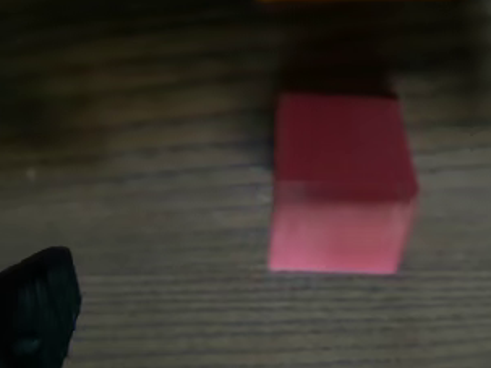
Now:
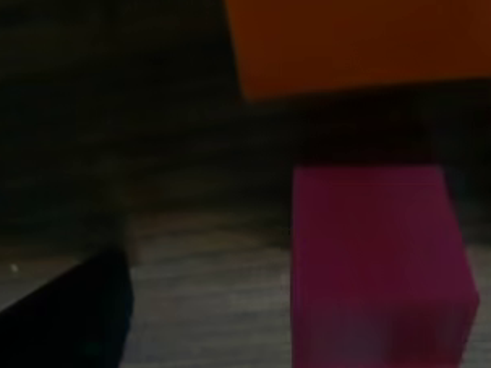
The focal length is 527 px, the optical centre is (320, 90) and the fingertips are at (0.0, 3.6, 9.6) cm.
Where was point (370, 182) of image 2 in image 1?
[339, 106]
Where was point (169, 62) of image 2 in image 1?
out of view
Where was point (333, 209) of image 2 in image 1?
[309, 122]
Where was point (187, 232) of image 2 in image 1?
[184, 148]
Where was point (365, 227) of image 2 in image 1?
[334, 135]
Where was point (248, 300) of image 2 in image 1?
[229, 218]
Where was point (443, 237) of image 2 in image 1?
[394, 149]
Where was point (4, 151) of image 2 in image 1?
[40, 63]
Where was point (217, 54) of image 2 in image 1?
out of view
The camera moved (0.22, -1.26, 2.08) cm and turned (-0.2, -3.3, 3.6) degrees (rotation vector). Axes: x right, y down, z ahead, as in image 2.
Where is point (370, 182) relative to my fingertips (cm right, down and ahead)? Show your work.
In image 1: (339, 106)
Lens distortion: small
With the camera's turn undone = (339, 106) rotated by (0.2, 3.3, -3.6) degrees = (370, 102)
Shift in y = 102 - 182 = -80 px
Pixels from centre = 102 - 90 = 12 px
Depth = (focal length * move down - pixels from centre * move ahead) / shift = (527 * (-1.26) - 12 * 2.08) / (-80) = (-664.02 - 24.96) / (-80) = -688.98 / (-80) = 8.6 cm
Right of the camera = (x - centre x) * depth / focal length = (370 - 320) * 8.6 / 527 = 0.8 cm
Down from the camera = (y - centre y) * depth / focal length = (182 - 90) * 8.6 / 527 = 1.5 cm
Offset = (right, down, depth) - fingertips = (0.8, 1.5, 8.6) - (0.0, 3.6, 9.6) = (0.8, -2.1, -1.0) cm
Would the fingertips close on that exact spot? no
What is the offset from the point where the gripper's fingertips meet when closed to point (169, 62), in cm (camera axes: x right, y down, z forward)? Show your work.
In image 1: out of view, so can't triangulate
Depth ≈ 7.8 cm
Right of the camera = (x - centre x) * depth / focal length = (169 - 320) * 7.8 / 527 = -2.2 cm
Down from the camera = (y - centre y) * depth / focal length = (62 - 90) * 7.8 / 527 = -0.4 cm
Offset = (right, down, depth) - fingertips = (-2.2, -0.4, 7.8) - (0.0, 3.6, 9.6) = (-2.2, -4.0, -1.8) cm
Would the fingertips close on that exact spot? no
